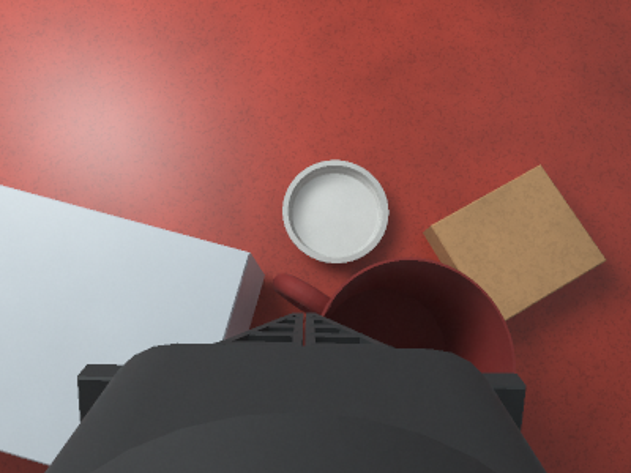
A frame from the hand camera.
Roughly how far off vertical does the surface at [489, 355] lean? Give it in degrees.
1°
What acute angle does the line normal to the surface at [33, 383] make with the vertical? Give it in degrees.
0°
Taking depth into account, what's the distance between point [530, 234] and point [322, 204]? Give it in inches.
4.9 inches
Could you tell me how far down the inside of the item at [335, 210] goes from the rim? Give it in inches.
0.4 inches
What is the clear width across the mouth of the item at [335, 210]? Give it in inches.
2.3 inches
